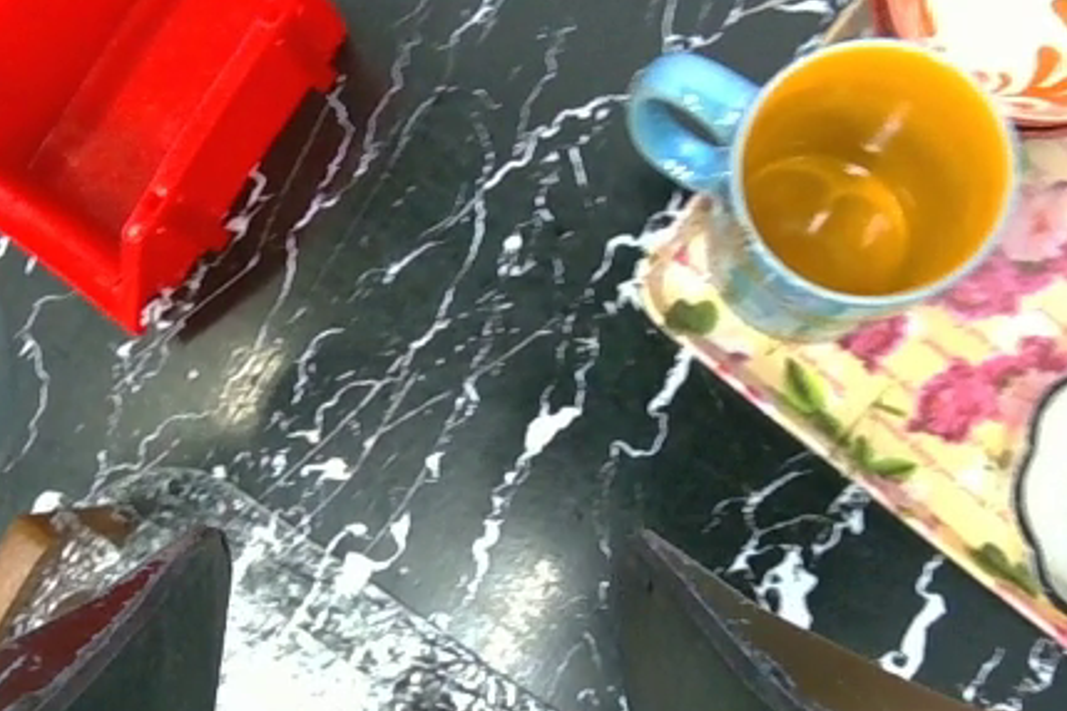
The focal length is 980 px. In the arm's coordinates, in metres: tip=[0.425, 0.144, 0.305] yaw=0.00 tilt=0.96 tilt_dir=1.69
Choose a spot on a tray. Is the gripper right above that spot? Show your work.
Tray: at (919, 403)
Spot straight below the gripper: (538, 518)
Offset right in the picture ≈ 0.161 m
Offset up in the picture ≈ 0.047 m
Picture right, in the arm's axes = (cos(yaw), sin(yaw)) = (cos(0.00), sin(0.00)) = (1.000, 0.000)
Picture up, in the arm's axes = (-sin(yaw), cos(yaw)) = (0.000, 1.000)
Move = offset right × picture right + offset up × picture up = 0.161 × (1.000, 0.000) + 0.047 × (0.000, 1.000) = (0.161, 0.047) m
Target = tip + move = (0.425, 0.144) + (0.161, 0.047) = (0.586, 0.191) m
Distance to move = √(0.161² + 0.047²) = 0.168 m
Lined up (within 0.02 m)? 0.168 ≥ 0.02, so no
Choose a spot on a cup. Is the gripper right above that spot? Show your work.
Cup: at (859, 177)
Spot straight below the gripper: (538, 518)
Offset right in the picture ≈ 0.134 m
Offset up in the picture ≈ 0.137 m
Picture right, in the arm's axes = (cos(yaw), sin(yaw)) = (cos(0.00), sin(0.00)) = (1.000, 0.000)
Picture up, in the arm's axes = (-sin(yaw), cos(yaw)) = (0.000, 1.000)
Move = offset right × picture right + offset up × picture up = 0.134 × (1.000, 0.000) + 0.137 × (0.000, 1.000) = (0.134, 0.137) m
Target = tip + move = (0.425, 0.144) + (0.134, 0.137) = (0.559, 0.281) m
Distance to move = √(0.134² + 0.137²) = 0.192 m
Lined up (within 0.02 m)? 0.192 ≥ 0.02, so no
